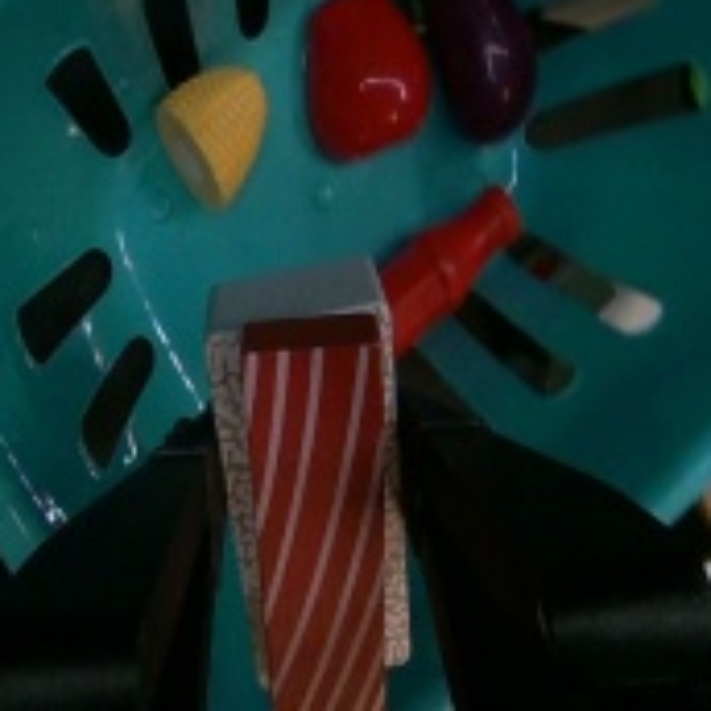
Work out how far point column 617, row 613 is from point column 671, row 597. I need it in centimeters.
Around 0.7 centimeters, point to point.
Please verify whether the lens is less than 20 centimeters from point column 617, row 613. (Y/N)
Y.
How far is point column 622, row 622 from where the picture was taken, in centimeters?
The depth is 7.6 centimeters.
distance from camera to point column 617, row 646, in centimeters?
Maybe 7.6 centimeters.
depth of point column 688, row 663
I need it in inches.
Roughly 3.0 inches.
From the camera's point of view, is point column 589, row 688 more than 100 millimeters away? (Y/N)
N.
